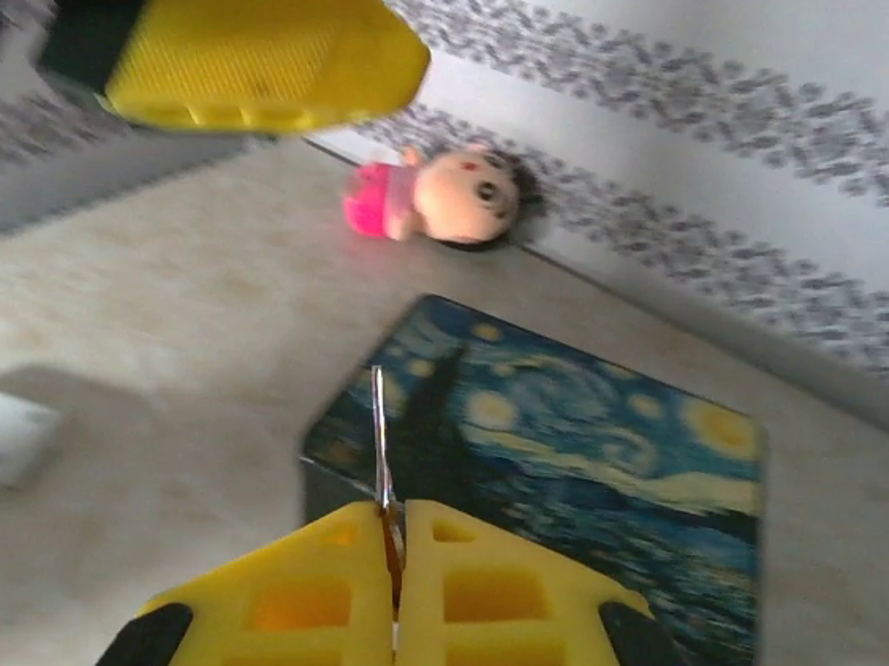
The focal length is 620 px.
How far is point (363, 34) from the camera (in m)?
0.127
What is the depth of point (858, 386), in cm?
53.5
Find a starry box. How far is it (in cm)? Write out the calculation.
Pixel: (557, 445)
Endpoints: (337, 394), (757, 552)
Size in the image = sqrt((757 - 337)^2 + (552 - 394)^2) = 449 px
Real size ≈ 24.1 cm
Depth = focal length * real size / size in the image = 620 * 24.1 / 449 = 33.3 cm
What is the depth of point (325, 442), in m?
0.349
